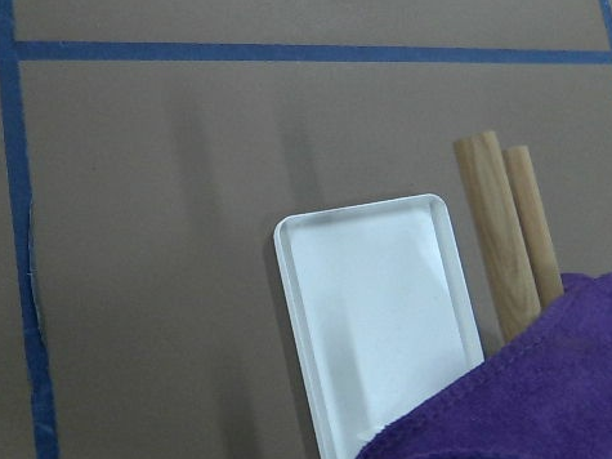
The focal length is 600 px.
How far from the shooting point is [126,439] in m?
0.28

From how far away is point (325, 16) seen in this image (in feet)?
1.18

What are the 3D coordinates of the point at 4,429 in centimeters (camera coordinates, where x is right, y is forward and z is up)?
(-13.5, 25.8, -9.0)

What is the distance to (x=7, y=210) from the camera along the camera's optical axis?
275 millimetres

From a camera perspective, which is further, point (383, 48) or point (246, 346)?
point (383, 48)

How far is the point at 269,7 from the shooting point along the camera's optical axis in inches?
13.68

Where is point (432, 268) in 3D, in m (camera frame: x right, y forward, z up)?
(0.074, 0.355, -0.023)

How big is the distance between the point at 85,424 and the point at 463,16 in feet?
1.09

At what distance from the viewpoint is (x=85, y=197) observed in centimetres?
29.0

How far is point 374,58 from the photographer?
0.37 m

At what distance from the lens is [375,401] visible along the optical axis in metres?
0.33

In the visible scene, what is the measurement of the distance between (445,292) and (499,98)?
13.5 cm

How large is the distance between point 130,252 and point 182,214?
0.03m

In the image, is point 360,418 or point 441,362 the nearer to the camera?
point 360,418

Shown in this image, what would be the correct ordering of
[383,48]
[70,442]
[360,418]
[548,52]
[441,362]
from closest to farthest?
[70,442] < [360,418] < [441,362] < [383,48] < [548,52]

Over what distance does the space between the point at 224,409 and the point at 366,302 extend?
97 mm

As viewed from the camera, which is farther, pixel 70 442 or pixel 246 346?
pixel 246 346

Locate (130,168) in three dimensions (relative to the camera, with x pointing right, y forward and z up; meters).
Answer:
(-0.089, 0.301, 0.031)

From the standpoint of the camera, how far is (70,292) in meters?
0.28

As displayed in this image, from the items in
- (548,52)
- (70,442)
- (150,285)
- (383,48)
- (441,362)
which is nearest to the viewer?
(70,442)

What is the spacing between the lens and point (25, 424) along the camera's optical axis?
0.859ft

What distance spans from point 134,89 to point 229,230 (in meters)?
0.09

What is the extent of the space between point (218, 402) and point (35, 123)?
0.16 meters
